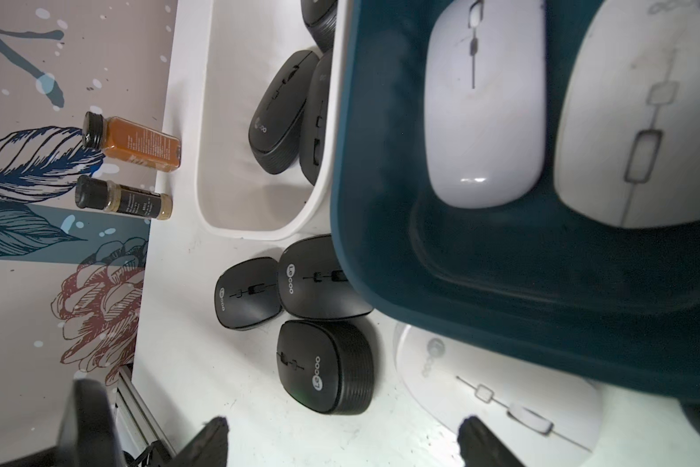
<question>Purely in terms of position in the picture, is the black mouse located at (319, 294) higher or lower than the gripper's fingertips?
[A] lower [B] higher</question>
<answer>B</answer>
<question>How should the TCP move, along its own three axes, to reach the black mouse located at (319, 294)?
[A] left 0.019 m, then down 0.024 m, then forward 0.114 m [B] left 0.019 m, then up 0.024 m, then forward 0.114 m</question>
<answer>A</answer>
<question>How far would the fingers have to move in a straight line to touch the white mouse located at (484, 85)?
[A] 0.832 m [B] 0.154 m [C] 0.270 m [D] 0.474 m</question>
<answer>B</answer>
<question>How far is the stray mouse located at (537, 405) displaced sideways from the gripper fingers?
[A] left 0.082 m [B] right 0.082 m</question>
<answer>B</answer>
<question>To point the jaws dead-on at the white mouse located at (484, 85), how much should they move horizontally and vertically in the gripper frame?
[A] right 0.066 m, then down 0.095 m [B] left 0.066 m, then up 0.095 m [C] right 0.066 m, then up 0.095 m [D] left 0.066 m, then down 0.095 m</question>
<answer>C</answer>
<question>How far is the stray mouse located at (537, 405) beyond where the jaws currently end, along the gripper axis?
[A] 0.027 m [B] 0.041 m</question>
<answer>A</answer>
